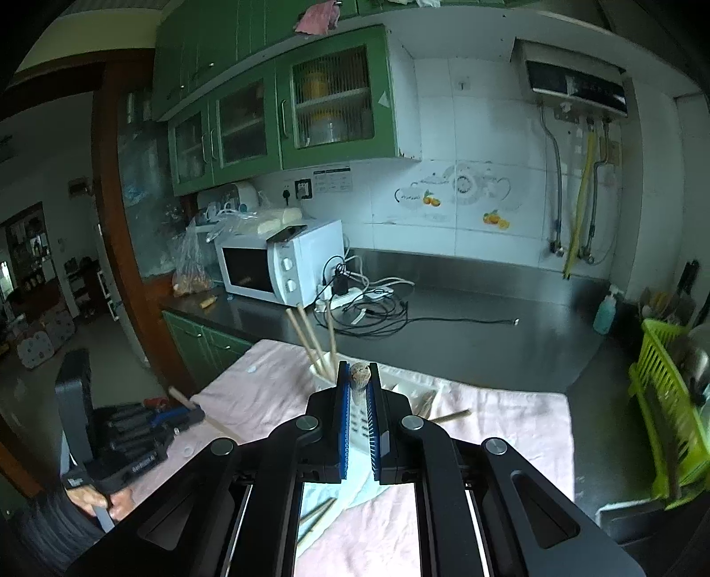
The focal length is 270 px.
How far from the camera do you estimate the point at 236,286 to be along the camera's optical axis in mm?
1037

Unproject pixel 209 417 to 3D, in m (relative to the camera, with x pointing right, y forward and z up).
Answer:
(-0.306, 0.484, -0.246)

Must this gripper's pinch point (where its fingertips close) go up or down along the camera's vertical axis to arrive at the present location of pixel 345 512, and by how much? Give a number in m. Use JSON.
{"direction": "down", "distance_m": 0.275}

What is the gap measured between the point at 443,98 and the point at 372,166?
0.385 meters

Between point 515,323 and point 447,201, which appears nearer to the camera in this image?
point 515,323

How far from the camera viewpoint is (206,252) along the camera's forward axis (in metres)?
1.149

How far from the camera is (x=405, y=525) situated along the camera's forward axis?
28.7 centimetres

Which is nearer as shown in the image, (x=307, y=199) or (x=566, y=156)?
(x=566, y=156)

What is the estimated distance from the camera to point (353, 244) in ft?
3.728

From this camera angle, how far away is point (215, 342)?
0.950 meters

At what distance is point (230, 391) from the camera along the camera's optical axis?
56.0 cm

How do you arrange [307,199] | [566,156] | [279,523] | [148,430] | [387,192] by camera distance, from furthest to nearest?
1. [307,199]
2. [387,192]
3. [566,156]
4. [148,430]
5. [279,523]

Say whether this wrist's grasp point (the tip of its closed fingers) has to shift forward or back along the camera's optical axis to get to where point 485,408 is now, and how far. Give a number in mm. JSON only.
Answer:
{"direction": "forward", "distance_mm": 336}

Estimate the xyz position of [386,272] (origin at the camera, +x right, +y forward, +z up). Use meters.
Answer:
(0.133, 1.102, 0.120)

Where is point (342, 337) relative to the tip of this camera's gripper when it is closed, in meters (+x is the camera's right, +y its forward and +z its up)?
(-0.033, 0.639, -0.064)

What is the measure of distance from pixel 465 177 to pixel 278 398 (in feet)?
2.918

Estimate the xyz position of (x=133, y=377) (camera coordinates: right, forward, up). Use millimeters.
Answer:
(-1782, 1614, -611)

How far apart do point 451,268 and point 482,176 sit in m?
0.364

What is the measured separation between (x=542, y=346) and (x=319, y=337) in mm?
647

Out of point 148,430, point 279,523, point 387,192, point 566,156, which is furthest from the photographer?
point 387,192

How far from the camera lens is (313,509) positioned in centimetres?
32.0

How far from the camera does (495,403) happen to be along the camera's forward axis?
0.472 m

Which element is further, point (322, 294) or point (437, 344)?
point (322, 294)

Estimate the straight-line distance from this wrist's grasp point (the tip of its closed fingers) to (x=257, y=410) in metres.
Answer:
0.470

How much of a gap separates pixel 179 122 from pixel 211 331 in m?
0.950

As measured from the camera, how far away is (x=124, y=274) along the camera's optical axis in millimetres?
917

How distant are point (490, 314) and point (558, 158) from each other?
0.599 metres
